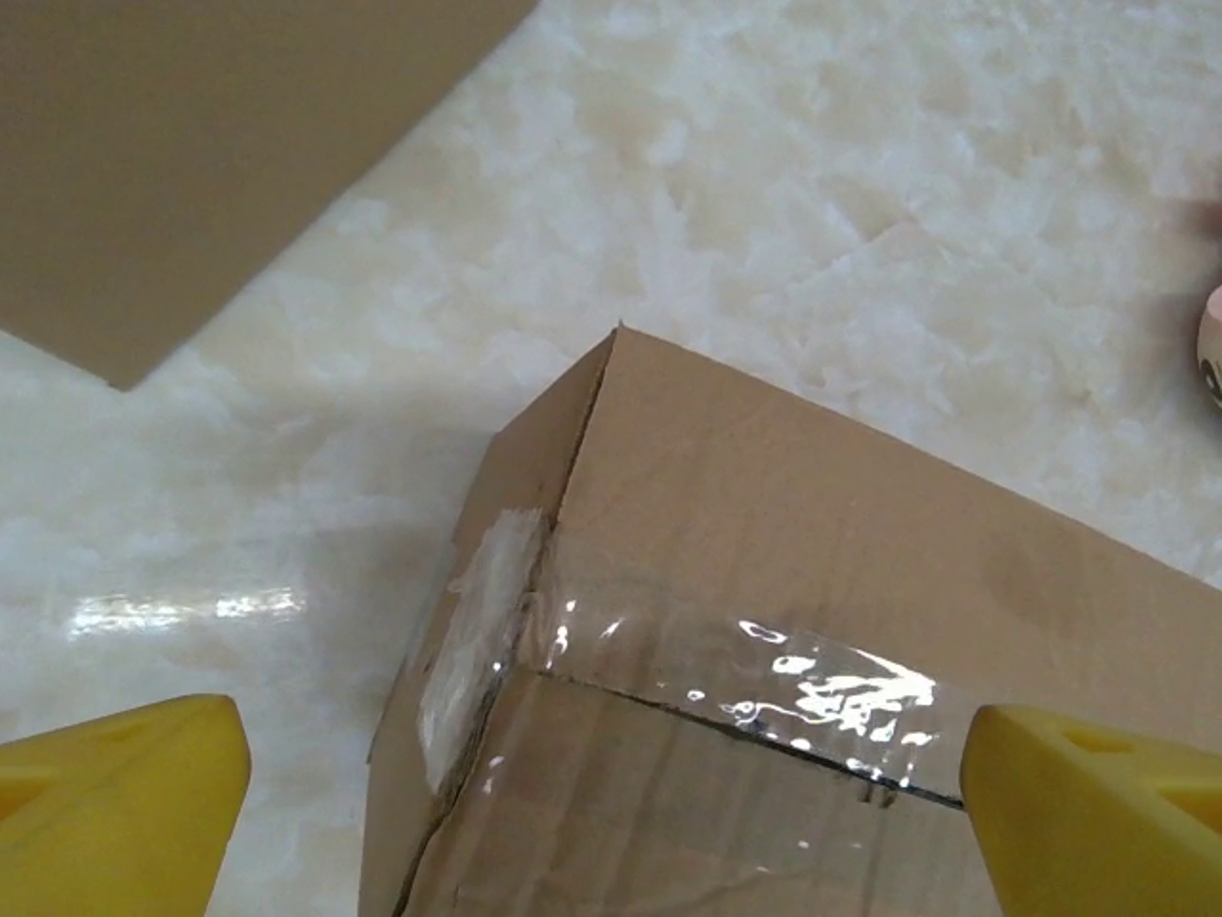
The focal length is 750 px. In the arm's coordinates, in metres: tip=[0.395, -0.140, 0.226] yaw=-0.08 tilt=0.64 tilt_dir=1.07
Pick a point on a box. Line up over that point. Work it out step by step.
Box: pixel (608, 740)
Where the gripper would land: (540, 688)
Gap right in the image ≈ 0.013 m
Gap up in the image ≈ -0.010 m
Image right, in the arm's axes = (cos(yaw), sin(yaw)) = (cos(-0.08), sin(-0.08)) = (0.997, -0.080)
Image up, in the arm's axes = (-sin(yaw), cos(yaw)) = (0.080, 0.997)
Move = gap right * image right + gap up * image up = 0.013 * (0.997, -0.080) + (-0.010) * (0.080, 0.997) = (0.012, -0.011) m
Target = tip + move = (0.395, -0.140) + (0.012, -0.011) = (0.407, -0.151) m
Distance to move = sqrt(0.012^2 + (-0.011)^2) = 0.016 m
Already lined up (within 0.02 m)? 0.016 < 0.02, so yes
